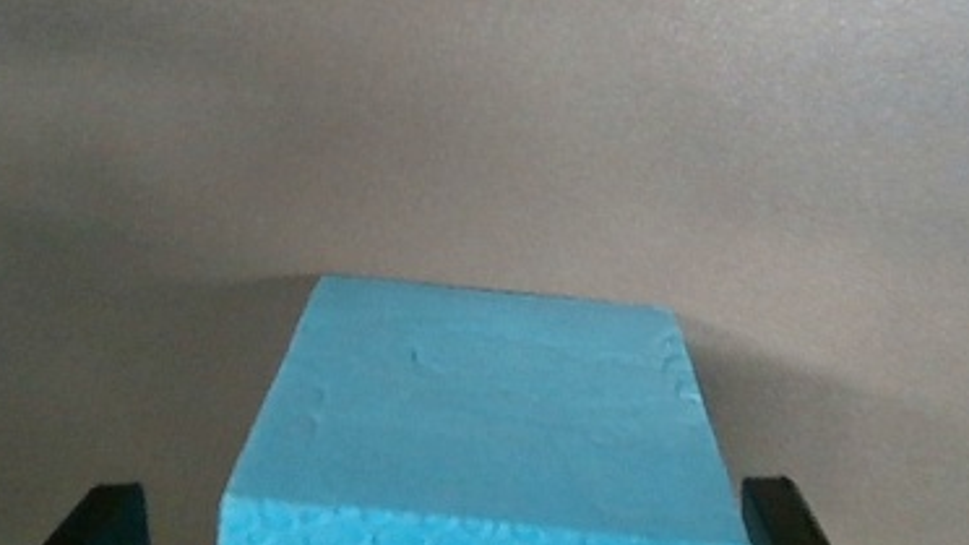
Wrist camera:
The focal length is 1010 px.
Find: distance between gripper tips and the blue block at pixel (x=485, y=528). Reply in plain English.
=> The blue block at pixel (x=485, y=528) lies roughly 2.3 inches from the fingertips.
